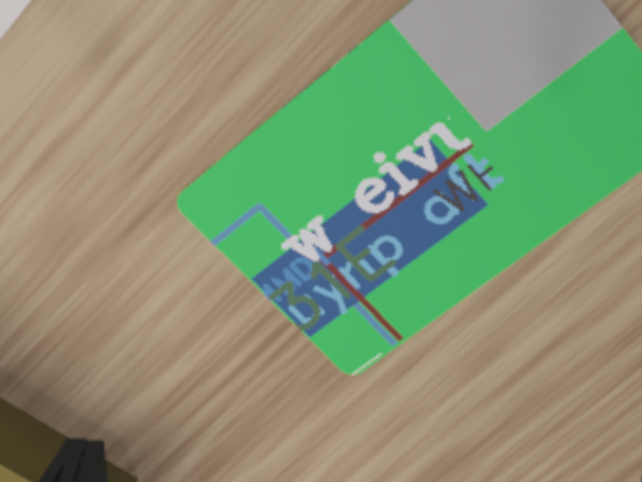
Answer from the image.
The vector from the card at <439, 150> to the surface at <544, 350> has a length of 5.0cm.
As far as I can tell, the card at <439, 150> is 20.3cm from the camera.
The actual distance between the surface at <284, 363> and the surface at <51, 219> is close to 5.6cm.
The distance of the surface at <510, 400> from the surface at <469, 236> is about 4.0cm.
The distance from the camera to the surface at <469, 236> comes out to 21.1cm.
